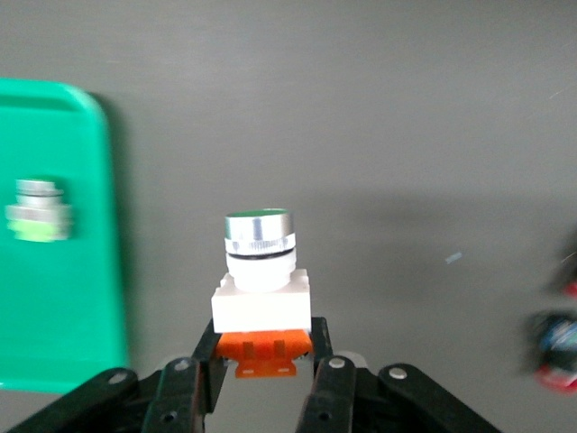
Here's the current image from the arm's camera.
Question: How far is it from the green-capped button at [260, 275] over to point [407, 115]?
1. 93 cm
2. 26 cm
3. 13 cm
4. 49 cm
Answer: 2

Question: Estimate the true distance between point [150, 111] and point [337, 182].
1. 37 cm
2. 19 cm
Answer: 2

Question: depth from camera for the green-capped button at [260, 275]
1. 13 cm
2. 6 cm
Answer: 1

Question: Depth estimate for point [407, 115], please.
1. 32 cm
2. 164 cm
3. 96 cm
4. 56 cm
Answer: 1

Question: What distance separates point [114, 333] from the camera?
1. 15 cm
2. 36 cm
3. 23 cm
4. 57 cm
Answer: 2

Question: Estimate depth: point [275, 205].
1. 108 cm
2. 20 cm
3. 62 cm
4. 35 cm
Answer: 4

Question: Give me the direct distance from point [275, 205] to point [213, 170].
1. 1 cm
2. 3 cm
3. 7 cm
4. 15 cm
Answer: 3

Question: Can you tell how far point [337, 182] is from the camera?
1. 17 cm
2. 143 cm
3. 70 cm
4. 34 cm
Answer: 4

